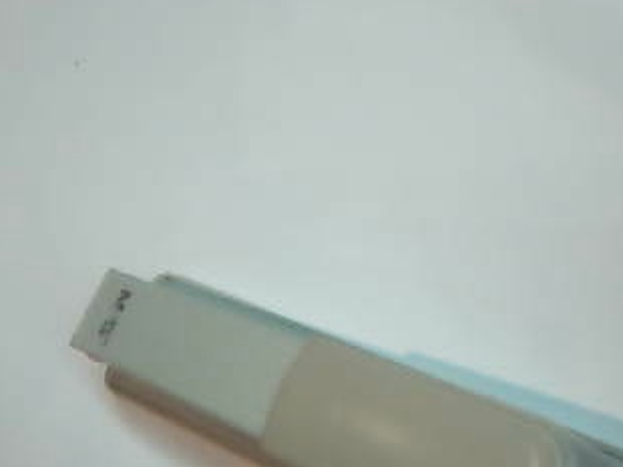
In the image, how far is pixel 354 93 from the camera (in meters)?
0.28

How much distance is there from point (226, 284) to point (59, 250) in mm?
70

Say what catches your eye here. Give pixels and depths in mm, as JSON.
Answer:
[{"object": "stapler", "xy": [388, 453], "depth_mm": 165}]

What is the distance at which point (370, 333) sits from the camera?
0.24 meters

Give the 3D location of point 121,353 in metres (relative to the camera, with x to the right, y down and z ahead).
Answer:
(-0.048, 0.030, 0.234)

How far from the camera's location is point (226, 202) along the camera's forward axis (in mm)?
283

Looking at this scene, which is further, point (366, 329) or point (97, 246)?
point (97, 246)

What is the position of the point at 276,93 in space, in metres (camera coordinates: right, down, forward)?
(-0.011, -0.044, 0.291)

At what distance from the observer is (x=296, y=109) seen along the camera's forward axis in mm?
285

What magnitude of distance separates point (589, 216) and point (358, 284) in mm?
64

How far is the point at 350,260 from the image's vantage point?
0.25 meters

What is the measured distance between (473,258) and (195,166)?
0.10 metres

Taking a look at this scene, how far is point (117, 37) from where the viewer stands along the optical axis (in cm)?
33.6

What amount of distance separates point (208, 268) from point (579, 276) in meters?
0.11

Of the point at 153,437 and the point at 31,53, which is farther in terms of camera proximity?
the point at 31,53

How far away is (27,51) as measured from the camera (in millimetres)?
357

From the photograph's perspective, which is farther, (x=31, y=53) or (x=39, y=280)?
(x=31, y=53)

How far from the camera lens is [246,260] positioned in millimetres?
270
